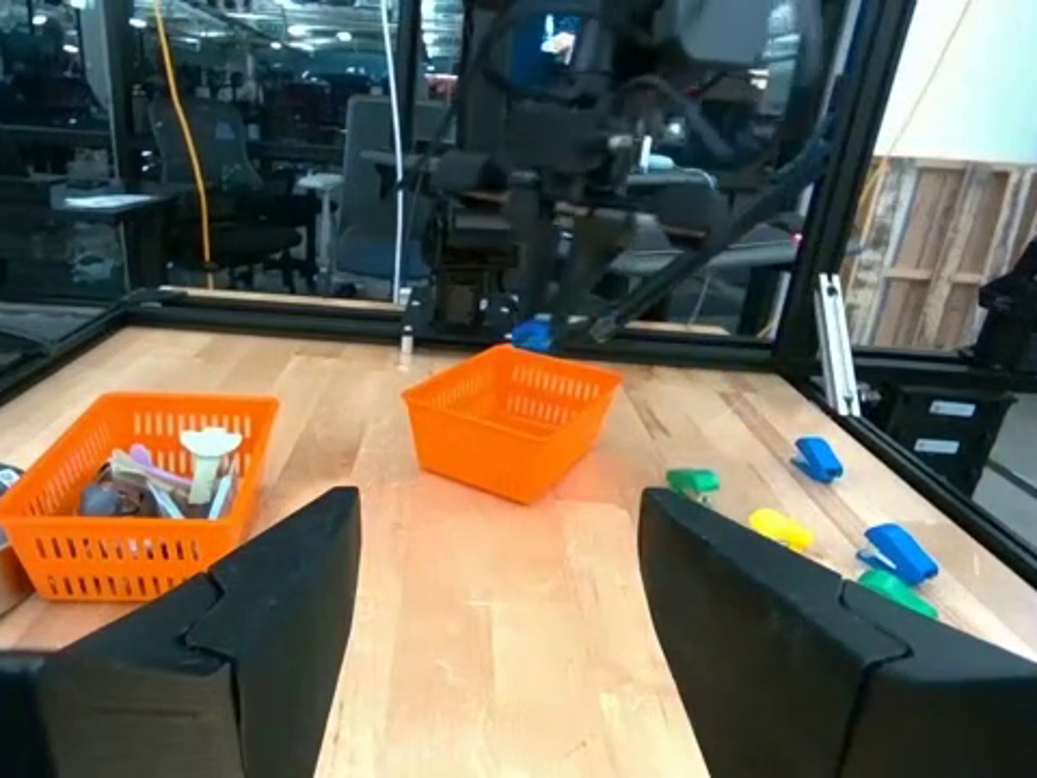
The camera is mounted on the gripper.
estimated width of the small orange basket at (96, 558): 11.9 cm
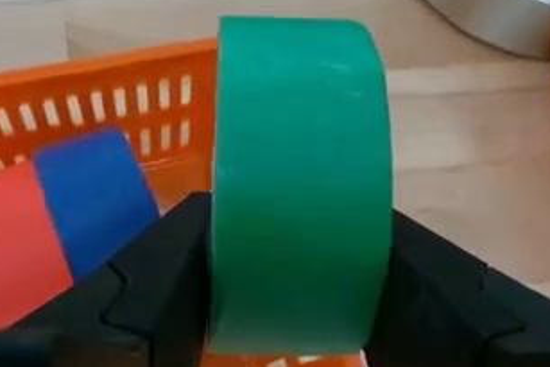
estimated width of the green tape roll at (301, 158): 2.5 cm
